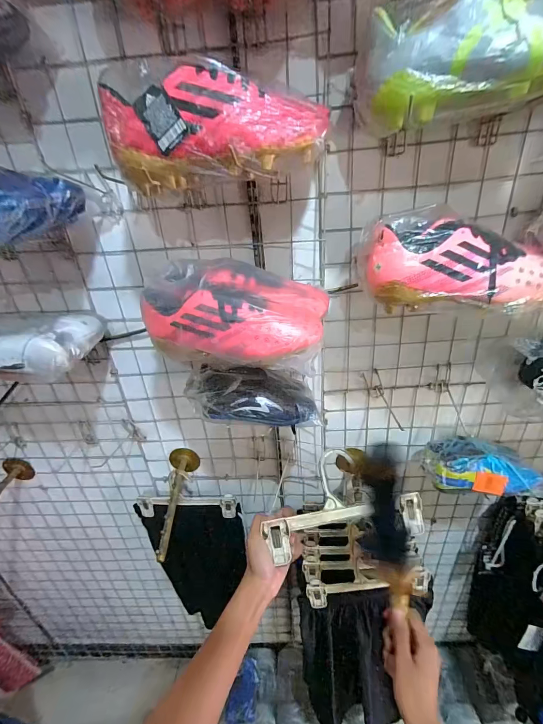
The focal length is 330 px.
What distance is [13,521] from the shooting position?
3.056 feet

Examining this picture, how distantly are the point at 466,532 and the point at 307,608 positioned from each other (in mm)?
529

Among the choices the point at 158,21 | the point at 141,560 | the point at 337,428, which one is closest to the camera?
the point at 158,21

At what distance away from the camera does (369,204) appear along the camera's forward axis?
1.841 ft

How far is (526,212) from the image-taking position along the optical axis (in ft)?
1.80

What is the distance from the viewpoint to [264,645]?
44.10 inches

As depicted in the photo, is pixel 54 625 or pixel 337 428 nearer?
pixel 337 428

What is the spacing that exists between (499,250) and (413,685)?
53.9 cm

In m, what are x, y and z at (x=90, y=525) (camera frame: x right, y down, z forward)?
(-0.524, 0.485, 0.912)

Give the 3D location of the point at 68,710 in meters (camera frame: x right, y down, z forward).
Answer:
(-0.709, 1.229, 1.013)

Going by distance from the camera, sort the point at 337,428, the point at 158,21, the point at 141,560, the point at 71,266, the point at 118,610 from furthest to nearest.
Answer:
the point at 118,610 → the point at 141,560 → the point at 337,428 → the point at 71,266 → the point at 158,21

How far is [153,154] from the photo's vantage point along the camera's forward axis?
1.342 ft

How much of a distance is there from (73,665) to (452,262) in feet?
6.18

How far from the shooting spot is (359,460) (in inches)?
28.14

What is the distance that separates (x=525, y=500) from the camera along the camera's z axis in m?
0.71

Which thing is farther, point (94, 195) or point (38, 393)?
point (38, 393)

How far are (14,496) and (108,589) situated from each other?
1.519 feet

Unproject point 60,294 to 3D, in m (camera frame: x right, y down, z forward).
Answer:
(-0.397, -0.117, 0.658)

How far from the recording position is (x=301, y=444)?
0.75 metres

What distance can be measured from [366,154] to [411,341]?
32.0 centimetres

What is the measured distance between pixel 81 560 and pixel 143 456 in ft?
1.72

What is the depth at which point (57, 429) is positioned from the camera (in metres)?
0.79

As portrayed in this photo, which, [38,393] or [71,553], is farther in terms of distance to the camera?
[71,553]
